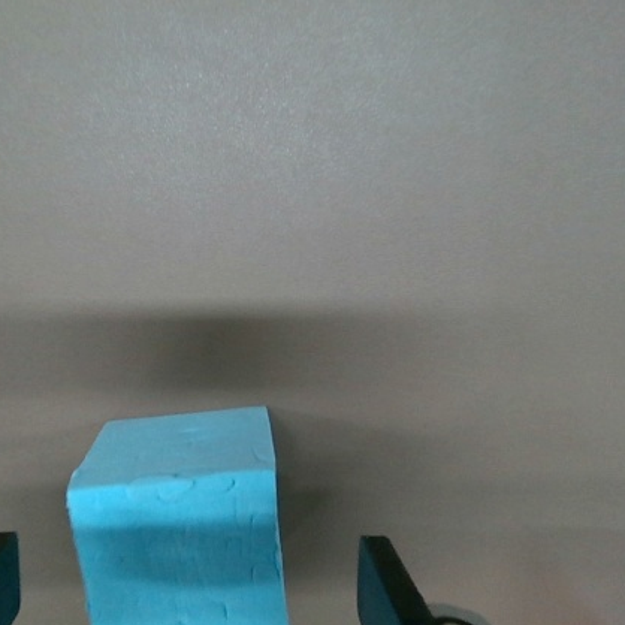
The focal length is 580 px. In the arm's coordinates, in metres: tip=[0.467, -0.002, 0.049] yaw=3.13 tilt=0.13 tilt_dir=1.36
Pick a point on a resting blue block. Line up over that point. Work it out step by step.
Resting blue block: at (171, 495)
Going straight down, the gripper lands at: (191, 548)
Offset right in the image ≈ -0.004 m
Offset up in the image ≈ 0.019 m
Image right, in the arm's axes = (cos(yaw), sin(yaw)) = (cos(3.13), sin(3.13)) = (-1.000, 0.012)
Image up, in the arm's axes = (-sin(yaw), cos(yaw)) = (-0.012, -1.000)
Move = offset right × image right + offset up × image up = -0.004 × (-1.000, 0.012) + 0.019 × (-0.012, -1.000) = (0.004, -0.019) m
Target = tip + move = (0.467, -0.002) + (0.004, -0.019) = (0.471, -0.021) m
Distance to move = √(0.004² + (-0.019)²) = 0.019 m
Lined up to begin with (within 0.02 m)? 0.019 < 0.02, so yes
